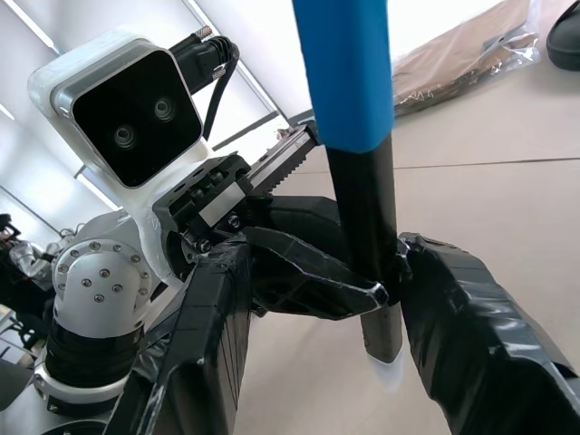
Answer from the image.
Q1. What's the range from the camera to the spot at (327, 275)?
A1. ~0.086 meters.

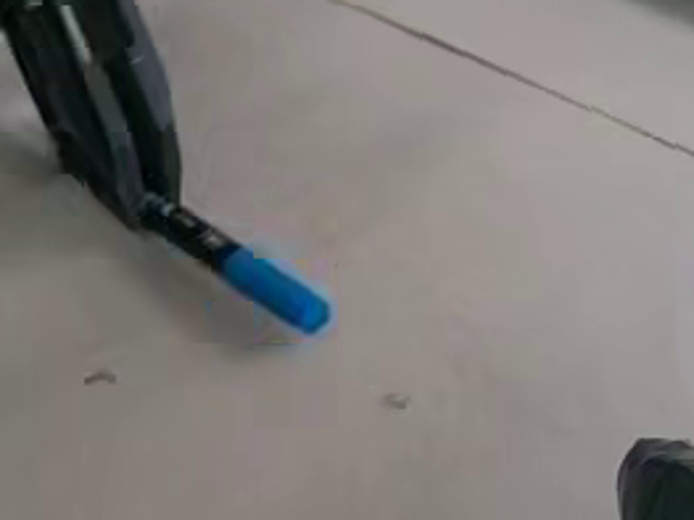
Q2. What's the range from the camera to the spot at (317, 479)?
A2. ~0.243 meters.

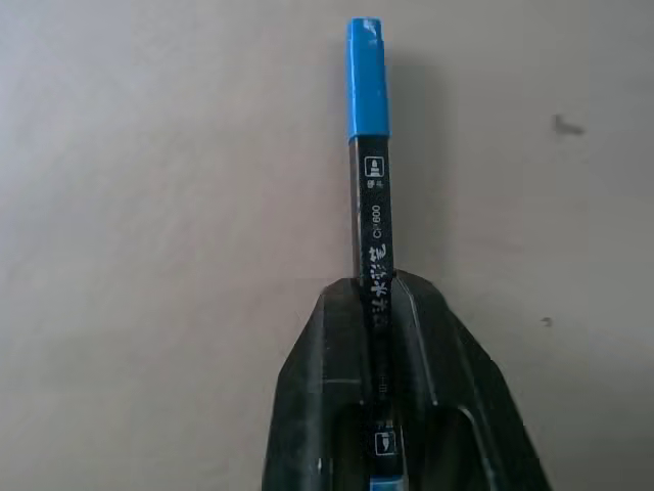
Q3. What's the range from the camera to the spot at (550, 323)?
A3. ~0.103 meters.

